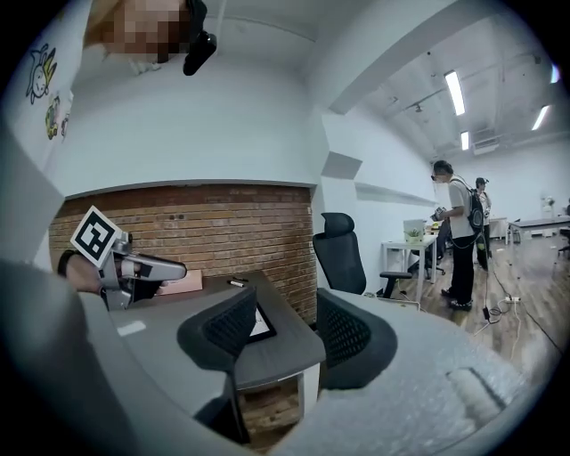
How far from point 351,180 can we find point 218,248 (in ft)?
4.19

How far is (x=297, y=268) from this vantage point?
1115 mm

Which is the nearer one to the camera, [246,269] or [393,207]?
[246,269]

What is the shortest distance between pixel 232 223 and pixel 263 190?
0.35 m

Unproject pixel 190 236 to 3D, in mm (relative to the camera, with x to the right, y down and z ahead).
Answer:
(-655, 97, 830)

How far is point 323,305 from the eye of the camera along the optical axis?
83mm

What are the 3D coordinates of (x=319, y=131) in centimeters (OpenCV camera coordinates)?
(28.5, -74.0, 95.7)

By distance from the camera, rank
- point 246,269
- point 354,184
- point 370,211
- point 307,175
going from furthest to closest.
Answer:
1. point 370,211
2. point 354,184
3. point 307,175
4. point 246,269

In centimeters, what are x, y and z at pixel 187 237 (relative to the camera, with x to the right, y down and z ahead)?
(-67.2, 10.3, 82.2)

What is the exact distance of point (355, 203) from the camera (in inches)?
45.65

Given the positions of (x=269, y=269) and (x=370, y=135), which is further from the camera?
(x=370, y=135)

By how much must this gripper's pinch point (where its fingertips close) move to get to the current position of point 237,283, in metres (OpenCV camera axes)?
(-0.262, 0.299, 0.610)

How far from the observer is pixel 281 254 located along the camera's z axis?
1073 mm

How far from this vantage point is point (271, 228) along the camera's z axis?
1.06m

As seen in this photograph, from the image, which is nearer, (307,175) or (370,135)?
(307,175)

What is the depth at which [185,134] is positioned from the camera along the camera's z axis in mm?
732

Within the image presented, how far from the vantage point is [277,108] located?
1013mm

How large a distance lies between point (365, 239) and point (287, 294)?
107.5 centimetres

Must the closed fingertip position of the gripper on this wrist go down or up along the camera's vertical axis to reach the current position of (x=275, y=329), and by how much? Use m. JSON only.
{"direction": "down", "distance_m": 0.275}

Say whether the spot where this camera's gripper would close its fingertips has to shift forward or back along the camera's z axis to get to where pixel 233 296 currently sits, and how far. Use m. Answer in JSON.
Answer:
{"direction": "back", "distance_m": 0.028}

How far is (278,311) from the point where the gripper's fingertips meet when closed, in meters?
0.45

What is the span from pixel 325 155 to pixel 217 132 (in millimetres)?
819

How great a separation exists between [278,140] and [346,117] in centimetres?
74.1

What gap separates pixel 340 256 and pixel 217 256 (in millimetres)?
849

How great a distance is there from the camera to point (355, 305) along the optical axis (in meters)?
0.06

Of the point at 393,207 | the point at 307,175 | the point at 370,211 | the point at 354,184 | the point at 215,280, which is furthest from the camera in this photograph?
the point at 393,207

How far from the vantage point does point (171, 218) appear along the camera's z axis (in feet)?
2.58
